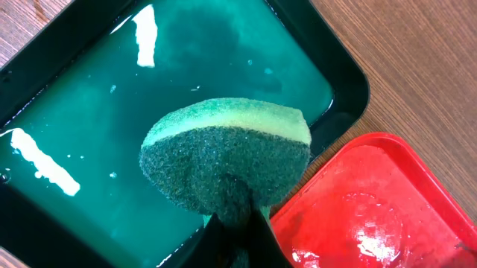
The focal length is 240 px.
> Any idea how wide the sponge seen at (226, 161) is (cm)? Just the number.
5.4
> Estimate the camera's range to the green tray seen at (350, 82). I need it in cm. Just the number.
19.2
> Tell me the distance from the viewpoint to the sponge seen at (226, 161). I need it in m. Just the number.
0.076
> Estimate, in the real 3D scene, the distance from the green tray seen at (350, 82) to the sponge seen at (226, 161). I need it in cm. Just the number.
15.7
